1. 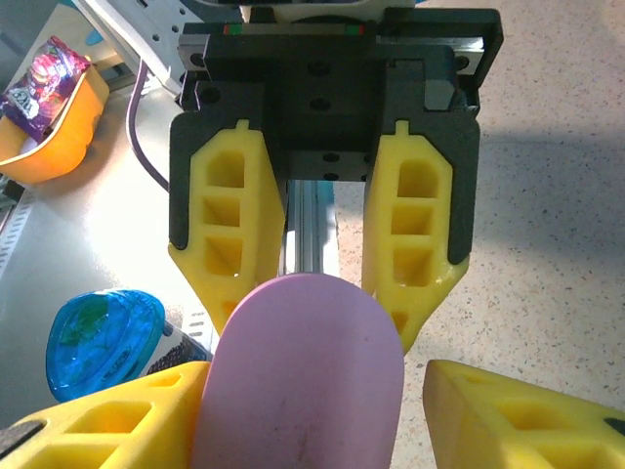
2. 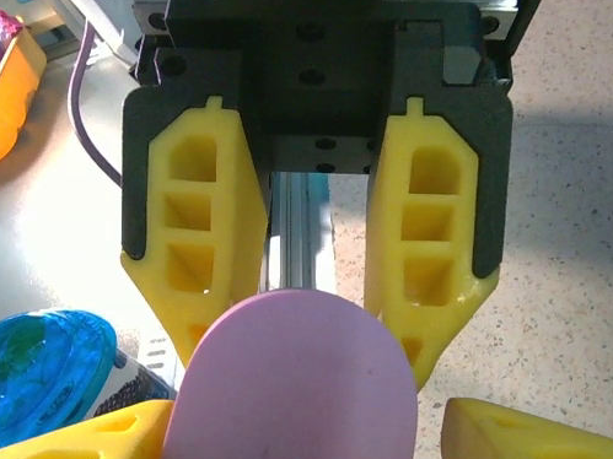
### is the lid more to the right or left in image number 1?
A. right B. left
B.

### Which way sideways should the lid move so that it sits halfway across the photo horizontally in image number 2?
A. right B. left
A.

